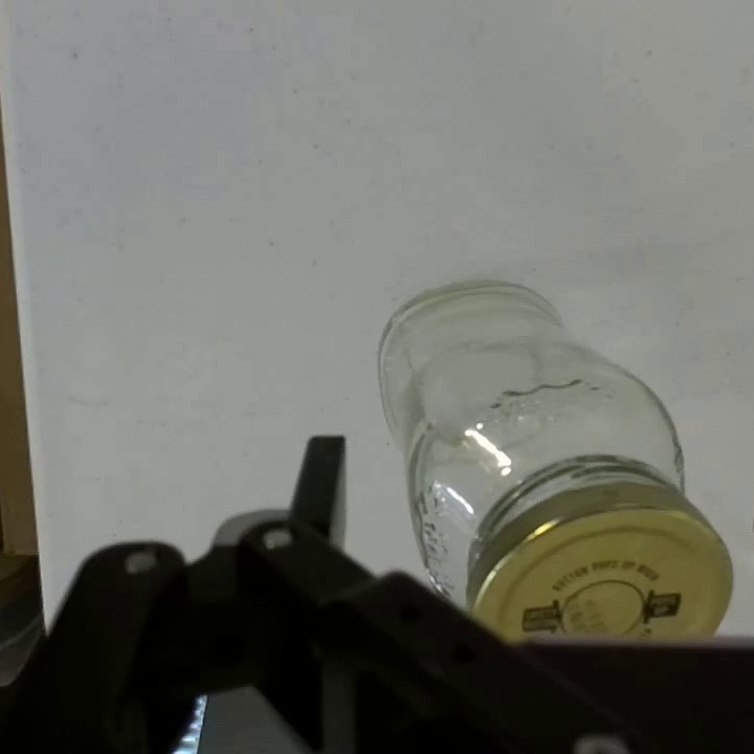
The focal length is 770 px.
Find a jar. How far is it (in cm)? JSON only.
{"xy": [533, 402], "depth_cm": 21.4}
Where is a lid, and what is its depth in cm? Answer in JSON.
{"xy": [602, 571], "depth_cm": 18.2}
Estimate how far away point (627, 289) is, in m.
0.35
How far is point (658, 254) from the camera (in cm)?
34.3
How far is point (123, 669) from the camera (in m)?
0.09
